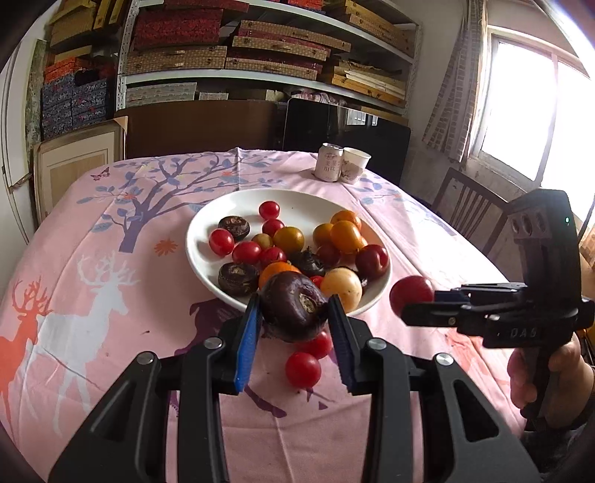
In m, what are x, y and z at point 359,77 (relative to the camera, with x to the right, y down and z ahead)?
(0.407, -1.050, 1.112)

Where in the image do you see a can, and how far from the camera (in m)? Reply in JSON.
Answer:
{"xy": [329, 162], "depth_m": 0.531}

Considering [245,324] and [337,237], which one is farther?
[337,237]

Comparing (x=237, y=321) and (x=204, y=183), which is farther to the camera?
(x=204, y=183)

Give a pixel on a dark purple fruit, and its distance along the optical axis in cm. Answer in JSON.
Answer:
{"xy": [293, 310], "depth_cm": 10.9}

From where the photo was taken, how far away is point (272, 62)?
3.095 feet

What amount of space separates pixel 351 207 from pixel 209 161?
371 millimetres

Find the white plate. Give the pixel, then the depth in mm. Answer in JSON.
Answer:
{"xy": [297, 206], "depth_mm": 383}

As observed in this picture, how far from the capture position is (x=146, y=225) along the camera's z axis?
0.973ft

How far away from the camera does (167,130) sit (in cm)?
93.7

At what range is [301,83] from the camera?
109.2 centimetres

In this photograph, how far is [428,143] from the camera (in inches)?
51.89

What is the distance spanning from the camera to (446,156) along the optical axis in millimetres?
1187

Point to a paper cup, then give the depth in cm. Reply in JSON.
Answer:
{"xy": [353, 165], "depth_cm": 54.5}

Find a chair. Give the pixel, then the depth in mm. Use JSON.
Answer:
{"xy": [468, 212], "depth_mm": 779}

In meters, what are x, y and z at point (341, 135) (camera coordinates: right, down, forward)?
(0.281, -0.654, 1.240)

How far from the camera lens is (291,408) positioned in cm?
14.9

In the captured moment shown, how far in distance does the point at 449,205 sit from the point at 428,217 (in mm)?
545

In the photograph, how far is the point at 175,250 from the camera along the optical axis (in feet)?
0.872

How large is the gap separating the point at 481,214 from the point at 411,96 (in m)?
1.233

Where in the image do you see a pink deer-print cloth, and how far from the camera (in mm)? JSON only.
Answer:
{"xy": [111, 297], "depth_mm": 185}

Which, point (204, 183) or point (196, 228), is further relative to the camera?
point (204, 183)

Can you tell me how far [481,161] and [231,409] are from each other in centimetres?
174.5
